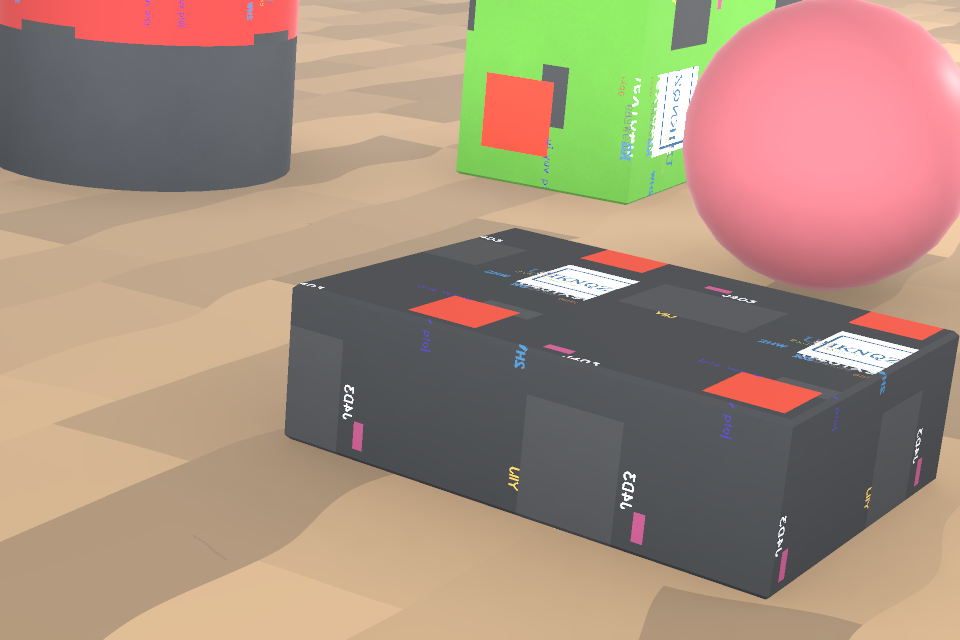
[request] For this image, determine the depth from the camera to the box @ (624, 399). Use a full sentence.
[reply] The camera depth at the box @ (624, 399) is 26.4cm.
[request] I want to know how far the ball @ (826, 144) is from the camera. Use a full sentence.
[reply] The ball @ (826, 144) has a depth from the camera of 39.7cm.
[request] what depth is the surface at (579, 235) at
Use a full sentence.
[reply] In this image, the depth of the surface at (579, 235) is roughly 47.3cm.
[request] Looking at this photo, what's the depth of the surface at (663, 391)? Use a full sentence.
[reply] The z-distance from the camera to the surface at (663, 391) is 26.0cm.
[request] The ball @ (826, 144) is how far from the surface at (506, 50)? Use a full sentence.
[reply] In the real scene, the surface at (506, 50) and the ball @ (826, 144) are separated by 15.0cm, point to point.
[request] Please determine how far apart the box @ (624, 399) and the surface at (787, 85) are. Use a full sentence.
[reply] The 3D distance between the box @ (624, 399) and the surface at (787, 85) comes to 15.9cm.
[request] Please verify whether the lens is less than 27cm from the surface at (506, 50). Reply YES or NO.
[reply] NO
